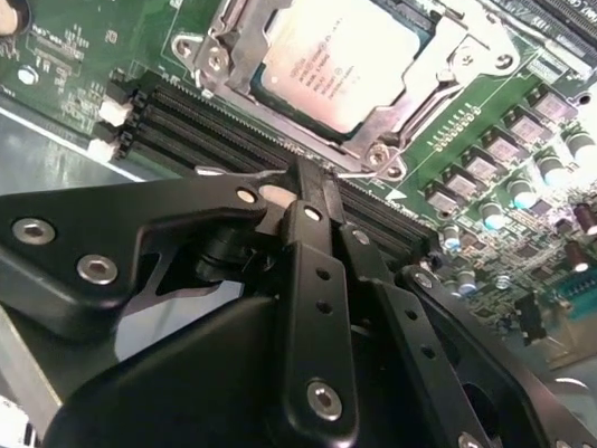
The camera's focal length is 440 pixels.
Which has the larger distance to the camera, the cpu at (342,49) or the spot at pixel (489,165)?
spot at pixel (489,165)
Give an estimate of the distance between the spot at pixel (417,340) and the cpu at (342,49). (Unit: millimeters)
98
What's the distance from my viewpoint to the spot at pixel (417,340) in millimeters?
88
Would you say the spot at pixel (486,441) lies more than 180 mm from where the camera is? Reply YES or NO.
NO
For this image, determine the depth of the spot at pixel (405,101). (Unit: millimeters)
156
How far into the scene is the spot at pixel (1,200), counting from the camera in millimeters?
70
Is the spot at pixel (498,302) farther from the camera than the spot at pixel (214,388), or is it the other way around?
spot at pixel (498,302)
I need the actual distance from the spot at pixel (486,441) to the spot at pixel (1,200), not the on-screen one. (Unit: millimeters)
87
